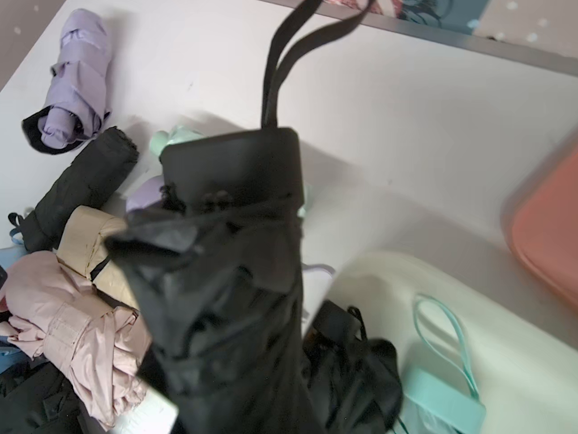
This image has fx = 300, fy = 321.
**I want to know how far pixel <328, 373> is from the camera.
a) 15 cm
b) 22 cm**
b)

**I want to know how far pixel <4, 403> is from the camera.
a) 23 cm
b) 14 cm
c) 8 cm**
a)

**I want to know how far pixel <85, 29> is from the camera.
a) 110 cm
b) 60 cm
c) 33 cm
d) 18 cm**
c)

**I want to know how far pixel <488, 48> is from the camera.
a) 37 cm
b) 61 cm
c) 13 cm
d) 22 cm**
a)

